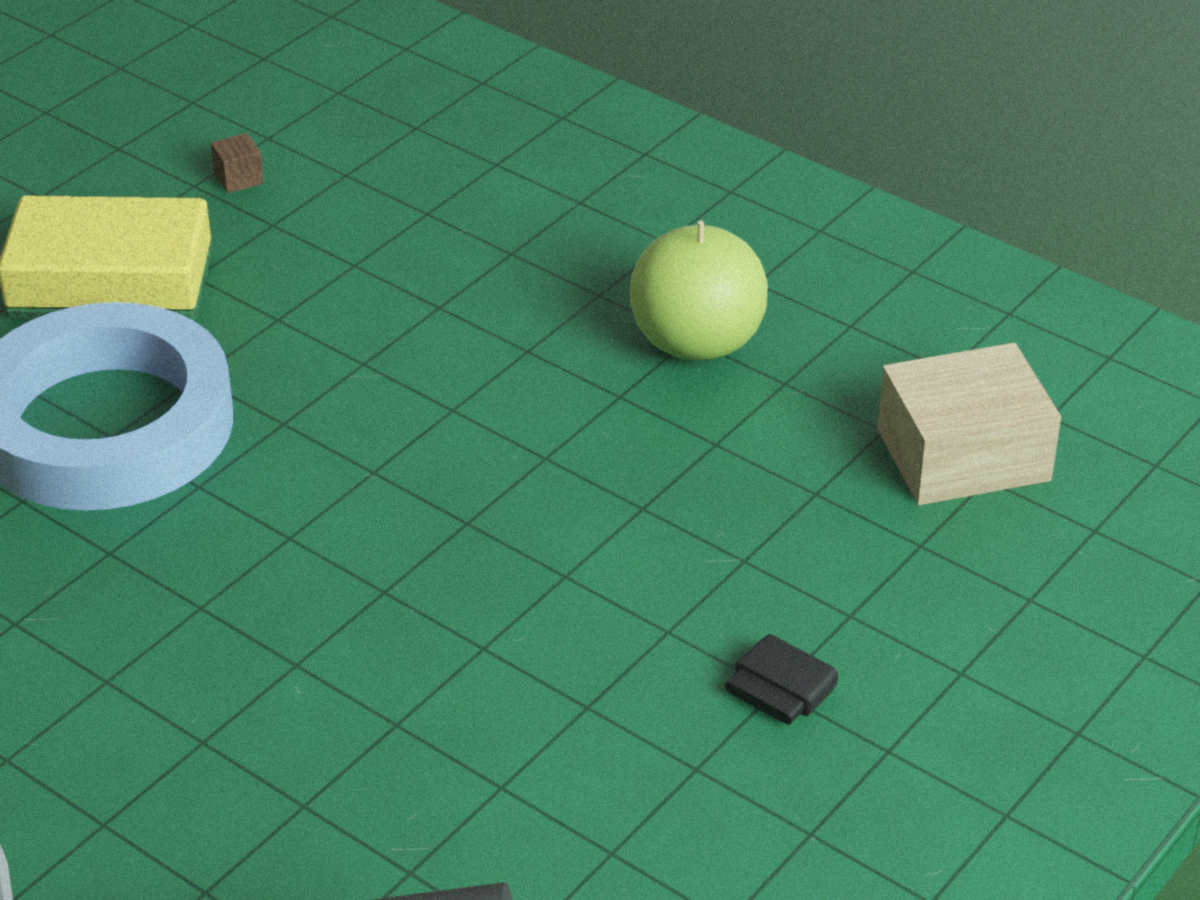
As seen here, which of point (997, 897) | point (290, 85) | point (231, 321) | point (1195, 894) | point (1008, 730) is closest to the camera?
point (997, 897)

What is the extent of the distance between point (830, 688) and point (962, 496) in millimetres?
133

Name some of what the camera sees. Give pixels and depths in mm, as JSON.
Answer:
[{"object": "sponge", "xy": [105, 254], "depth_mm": 1184}]

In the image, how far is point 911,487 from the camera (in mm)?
1107

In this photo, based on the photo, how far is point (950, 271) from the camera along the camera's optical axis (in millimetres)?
1225

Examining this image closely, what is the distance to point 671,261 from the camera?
3.748 ft

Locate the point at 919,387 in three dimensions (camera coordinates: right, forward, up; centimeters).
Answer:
(13.4, 110.5, 2.6)

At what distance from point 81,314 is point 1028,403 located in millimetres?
414

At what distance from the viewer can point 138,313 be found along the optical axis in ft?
3.810

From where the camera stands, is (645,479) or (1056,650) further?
(645,479)

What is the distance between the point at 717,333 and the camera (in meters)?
1.144

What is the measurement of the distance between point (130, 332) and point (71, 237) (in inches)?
2.68

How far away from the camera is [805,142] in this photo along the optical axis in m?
1.528

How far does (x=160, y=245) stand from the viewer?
1.189 metres

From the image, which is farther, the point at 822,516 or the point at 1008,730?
the point at 822,516

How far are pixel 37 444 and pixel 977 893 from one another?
0.430 meters

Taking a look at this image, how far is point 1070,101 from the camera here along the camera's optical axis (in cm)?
139.0

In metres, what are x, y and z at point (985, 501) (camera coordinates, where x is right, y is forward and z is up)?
(0.162, 1.104, -0.022)
